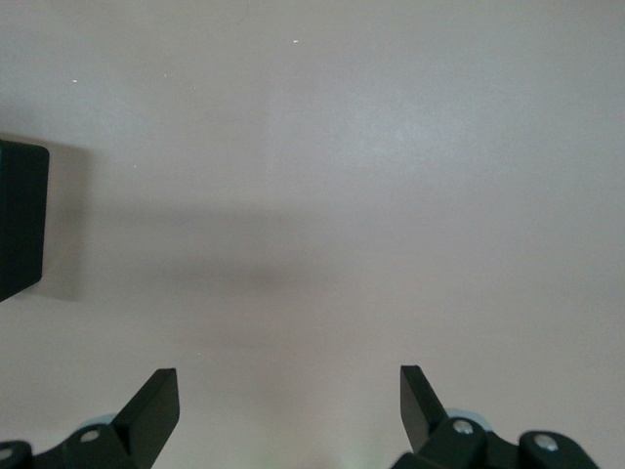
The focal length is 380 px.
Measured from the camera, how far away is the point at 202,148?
0.577 metres

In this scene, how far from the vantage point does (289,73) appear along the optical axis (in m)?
0.552

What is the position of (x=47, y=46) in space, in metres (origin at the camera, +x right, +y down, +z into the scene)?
(-0.399, -0.283, 0.559)

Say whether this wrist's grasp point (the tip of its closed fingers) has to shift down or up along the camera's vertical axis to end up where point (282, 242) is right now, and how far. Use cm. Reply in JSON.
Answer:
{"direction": "up", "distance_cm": 4.9}

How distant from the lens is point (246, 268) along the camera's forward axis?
23.94 inches

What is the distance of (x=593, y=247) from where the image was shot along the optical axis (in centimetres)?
57.8

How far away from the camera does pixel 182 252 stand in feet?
1.996

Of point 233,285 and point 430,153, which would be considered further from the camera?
point 233,285

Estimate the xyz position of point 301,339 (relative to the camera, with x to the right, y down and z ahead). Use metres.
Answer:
(-0.023, 0.171, 0.626)

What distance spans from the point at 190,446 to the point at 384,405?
353 mm

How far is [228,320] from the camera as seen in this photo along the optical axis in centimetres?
62.5

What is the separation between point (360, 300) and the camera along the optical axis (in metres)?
0.609

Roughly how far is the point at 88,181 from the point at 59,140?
75mm

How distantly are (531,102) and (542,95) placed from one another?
0.056 feet

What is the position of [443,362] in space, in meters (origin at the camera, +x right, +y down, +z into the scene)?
(0.213, 0.208, 0.622)

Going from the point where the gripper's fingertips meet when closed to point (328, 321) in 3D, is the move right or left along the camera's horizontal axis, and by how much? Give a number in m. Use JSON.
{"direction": "right", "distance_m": 0.033}

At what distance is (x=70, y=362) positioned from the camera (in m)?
0.652

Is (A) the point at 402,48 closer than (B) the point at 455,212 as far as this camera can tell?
Yes

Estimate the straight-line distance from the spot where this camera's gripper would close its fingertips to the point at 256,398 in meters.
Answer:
0.539

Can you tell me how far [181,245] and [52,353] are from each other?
30.9 centimetres

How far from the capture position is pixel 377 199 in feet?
1.902

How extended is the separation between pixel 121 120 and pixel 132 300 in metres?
0.289

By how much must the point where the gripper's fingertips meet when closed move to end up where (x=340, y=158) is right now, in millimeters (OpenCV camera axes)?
(49, -176, 407)

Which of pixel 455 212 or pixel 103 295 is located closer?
pixel 455 212

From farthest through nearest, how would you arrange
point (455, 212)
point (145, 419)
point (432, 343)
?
1. point (432, 343)
2. point (455, 212)
3. point (145, 419)

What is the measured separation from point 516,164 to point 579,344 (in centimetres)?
31.3

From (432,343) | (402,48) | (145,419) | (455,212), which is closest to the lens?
(145,419)
